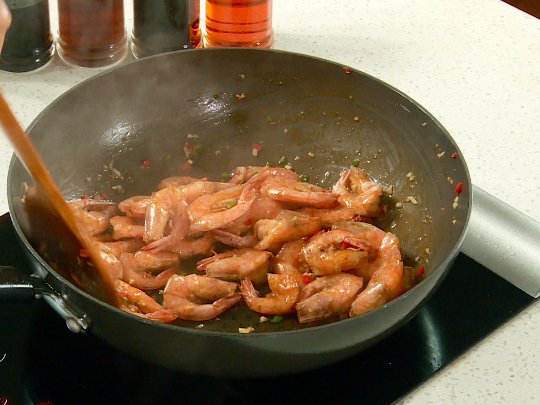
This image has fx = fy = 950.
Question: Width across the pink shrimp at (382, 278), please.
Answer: 0.9 in

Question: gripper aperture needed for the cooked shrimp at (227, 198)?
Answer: 0.9 in

